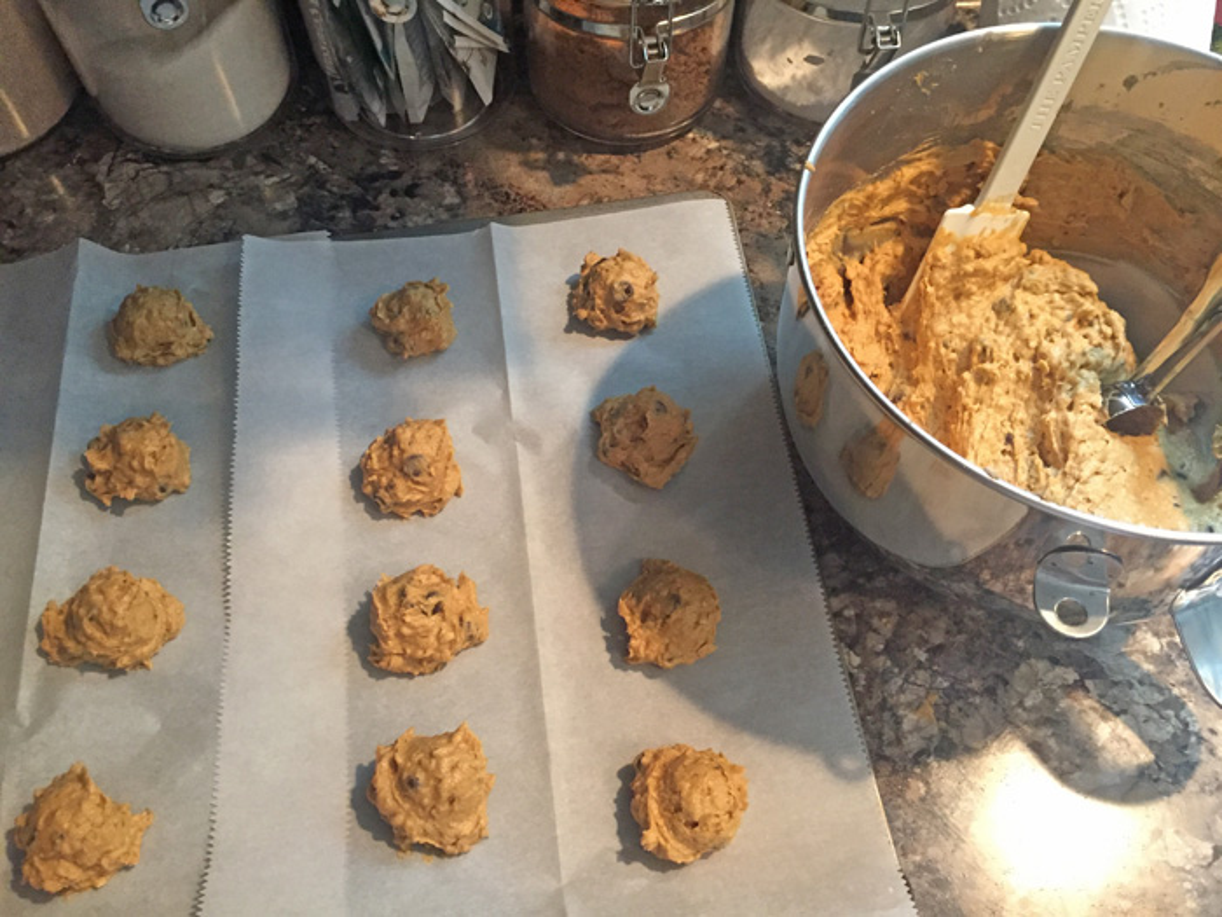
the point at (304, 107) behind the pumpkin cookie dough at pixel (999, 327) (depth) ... 11.9 cm.
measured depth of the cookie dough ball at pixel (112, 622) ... 43.5 cm.
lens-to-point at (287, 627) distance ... 46.0 cm.
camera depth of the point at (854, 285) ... 48.0 cm.
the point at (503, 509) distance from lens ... 48.7 cm.
